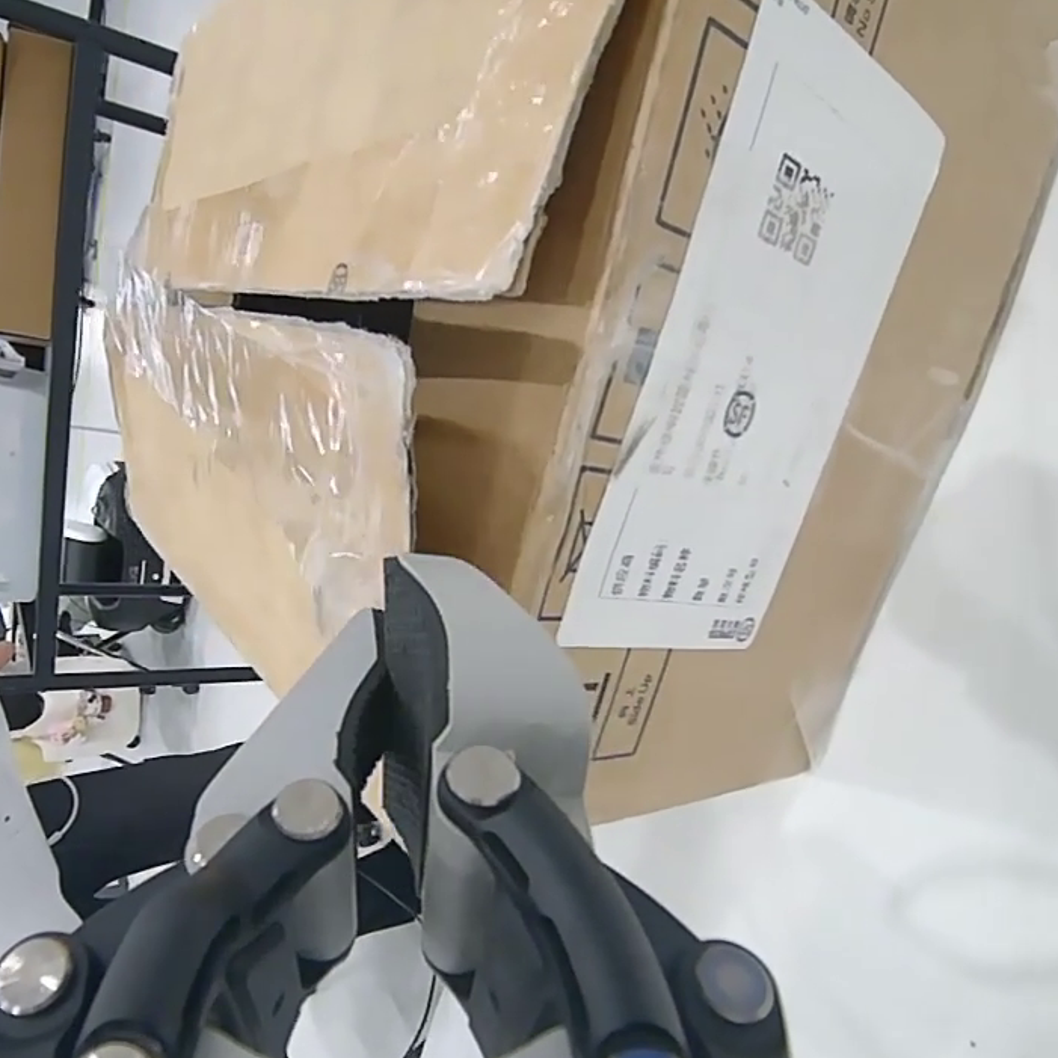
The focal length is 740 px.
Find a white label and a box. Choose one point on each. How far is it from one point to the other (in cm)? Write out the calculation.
White label: pixel (762, 350), depth ~ 16.1 cm
Box: pixel (435, 151), depth ~ 15.3 cm
Offset across the image ~ 8.3 cm
Depth offset = 16.1 - 15.3 = 0.8 cm
Distance = sqrt(offset across the image**2 + depth offset**2) = sqrt(8.3**2 + 0.8**2) = 8.3 cm
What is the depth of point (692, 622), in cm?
18.6
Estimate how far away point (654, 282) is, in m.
0.137
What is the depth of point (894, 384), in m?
0.193
